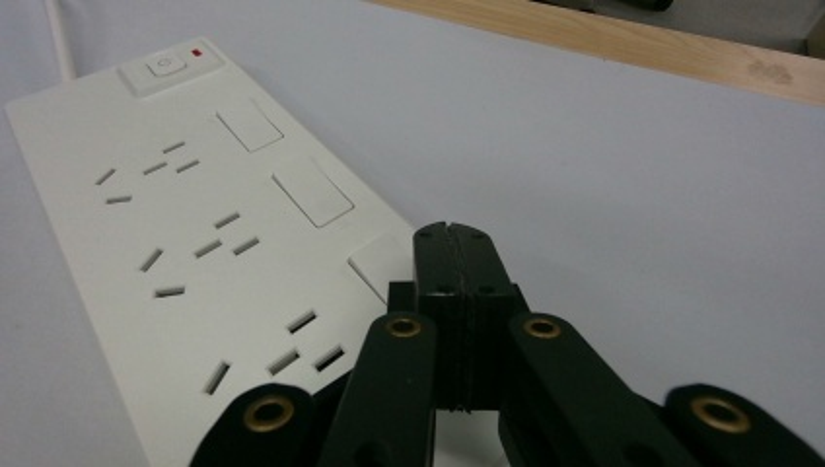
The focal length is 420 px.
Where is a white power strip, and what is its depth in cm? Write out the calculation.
Pixel: (236, 248)
Edges: (81, 290), (356, 178)
Apparent span = sqrt((356 - 81)^2 + (290 - 178)^2) = 297 px
Physical span: about 8.3 cm
Depth = focal length * physical span / apparent span = 420 * 8.3 / 297 = 11.7 cm
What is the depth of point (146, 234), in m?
0.126
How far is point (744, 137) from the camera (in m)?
0.188
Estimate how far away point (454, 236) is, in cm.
10.6
